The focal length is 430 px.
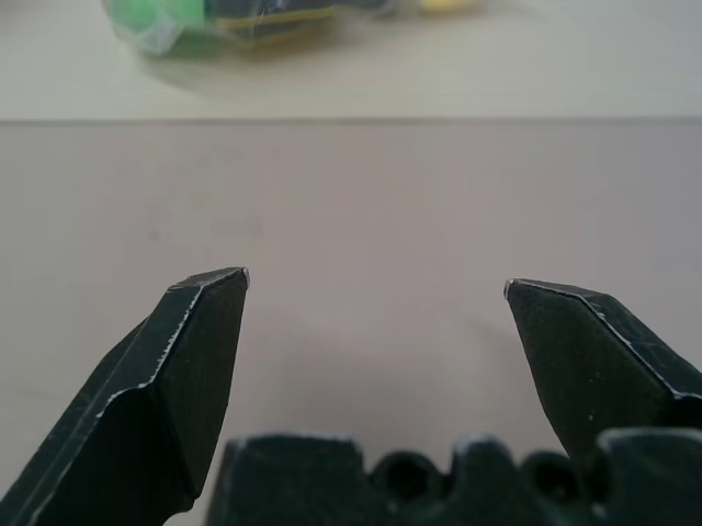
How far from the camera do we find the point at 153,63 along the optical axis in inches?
10.73

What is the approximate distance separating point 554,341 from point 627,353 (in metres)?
0.018

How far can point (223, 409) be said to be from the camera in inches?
3.23

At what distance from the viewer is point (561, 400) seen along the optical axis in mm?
79

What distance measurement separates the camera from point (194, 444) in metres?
0.066

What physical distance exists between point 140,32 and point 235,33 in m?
0.054

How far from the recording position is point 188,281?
0.084m

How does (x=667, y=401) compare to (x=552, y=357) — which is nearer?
(x=667, y=401)

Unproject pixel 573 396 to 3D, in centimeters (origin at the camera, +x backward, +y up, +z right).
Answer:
(-7.5, -2.4, 4.0)

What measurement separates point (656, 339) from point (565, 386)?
1.8cm

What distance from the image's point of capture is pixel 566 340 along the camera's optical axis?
0.078 m

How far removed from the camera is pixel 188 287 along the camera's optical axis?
2.93 inches

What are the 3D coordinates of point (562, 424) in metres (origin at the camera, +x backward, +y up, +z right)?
(-0.079, -0.030, 0.040)

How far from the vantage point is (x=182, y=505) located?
67 mm

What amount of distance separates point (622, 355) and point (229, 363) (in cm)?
6.8

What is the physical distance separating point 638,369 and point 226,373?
0.225 ft

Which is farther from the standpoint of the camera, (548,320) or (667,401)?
(548,320)

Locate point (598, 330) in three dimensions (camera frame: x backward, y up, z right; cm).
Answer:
(-6.9, -1.1, 4.1)

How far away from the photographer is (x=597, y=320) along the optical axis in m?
0.070
